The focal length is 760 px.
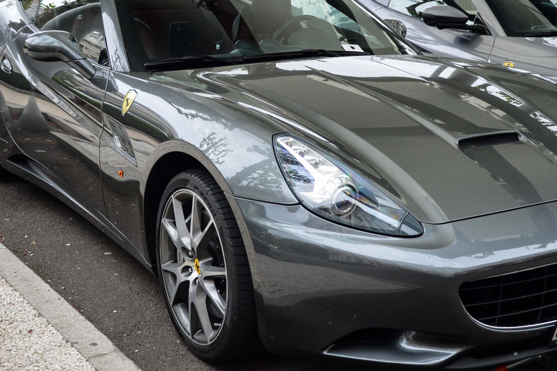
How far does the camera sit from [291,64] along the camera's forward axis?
340cm

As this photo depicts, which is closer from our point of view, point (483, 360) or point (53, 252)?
point (483, 360)

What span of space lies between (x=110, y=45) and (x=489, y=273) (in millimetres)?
2010

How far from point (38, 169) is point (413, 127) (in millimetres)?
2287

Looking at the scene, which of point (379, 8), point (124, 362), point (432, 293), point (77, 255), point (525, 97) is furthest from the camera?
point (379, 8)

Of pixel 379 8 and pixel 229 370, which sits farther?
pixel 379 8

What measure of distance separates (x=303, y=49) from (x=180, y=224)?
1195 millimetres

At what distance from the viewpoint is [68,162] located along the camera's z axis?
3.75 meters

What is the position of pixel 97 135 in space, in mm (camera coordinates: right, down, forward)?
(-797, -219, 3394)

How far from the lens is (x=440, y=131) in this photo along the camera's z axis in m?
2.77

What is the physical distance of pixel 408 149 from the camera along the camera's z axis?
2.63 metres

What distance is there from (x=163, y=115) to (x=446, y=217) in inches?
47.2

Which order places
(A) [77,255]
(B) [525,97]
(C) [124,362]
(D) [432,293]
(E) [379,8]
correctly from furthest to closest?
(E) [379,8]
(A) [77,255]
(B) [525,97]
(C) [124,362]
(D) [432,293]

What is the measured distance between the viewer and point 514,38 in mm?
5031

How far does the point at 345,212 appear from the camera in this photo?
2.41 meters

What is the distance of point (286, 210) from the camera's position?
96.4 inches

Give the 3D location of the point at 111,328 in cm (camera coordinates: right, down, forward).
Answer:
(-69, 59, 320)

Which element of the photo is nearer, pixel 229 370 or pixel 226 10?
pixel 229 370

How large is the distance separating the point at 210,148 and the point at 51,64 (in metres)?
1.50

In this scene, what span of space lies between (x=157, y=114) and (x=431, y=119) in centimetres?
106

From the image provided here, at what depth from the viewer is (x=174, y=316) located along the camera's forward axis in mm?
3002

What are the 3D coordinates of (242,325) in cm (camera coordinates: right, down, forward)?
(-12, 47, 260)

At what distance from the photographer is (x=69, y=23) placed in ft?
12.9
